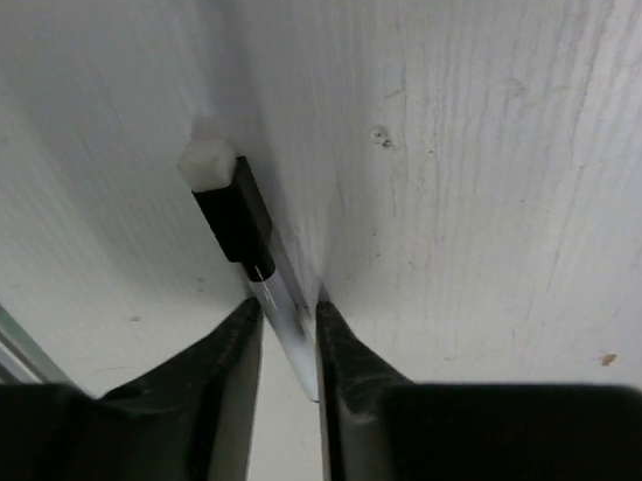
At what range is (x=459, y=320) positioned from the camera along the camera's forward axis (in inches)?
5.85

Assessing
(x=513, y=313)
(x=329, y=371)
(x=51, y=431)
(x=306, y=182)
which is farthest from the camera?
(x=513, y=313)

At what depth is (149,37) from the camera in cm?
9.4

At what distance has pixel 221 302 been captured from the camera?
5.80 inches

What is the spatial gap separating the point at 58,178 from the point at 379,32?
88 mm

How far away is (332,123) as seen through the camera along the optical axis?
0.10 meters

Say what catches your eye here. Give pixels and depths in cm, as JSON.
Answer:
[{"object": "thin white pen", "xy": [280, 304], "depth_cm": 14.0}]

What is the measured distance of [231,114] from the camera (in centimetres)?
10.5

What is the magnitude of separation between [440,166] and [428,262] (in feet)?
0.10

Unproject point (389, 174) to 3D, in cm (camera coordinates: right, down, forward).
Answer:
(1.7, -1.6, 11.4)

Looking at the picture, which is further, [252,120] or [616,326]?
[616,326]

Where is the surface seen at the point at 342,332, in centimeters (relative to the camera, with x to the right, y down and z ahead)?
(0.5, 2.2, 11.2)

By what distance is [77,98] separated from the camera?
10.3 cm

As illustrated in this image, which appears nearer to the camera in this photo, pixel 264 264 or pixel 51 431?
pixel 51 431

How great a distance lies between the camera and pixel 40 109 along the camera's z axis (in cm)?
10.5

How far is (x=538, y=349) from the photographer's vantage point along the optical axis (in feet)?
0.52

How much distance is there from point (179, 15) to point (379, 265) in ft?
0.27
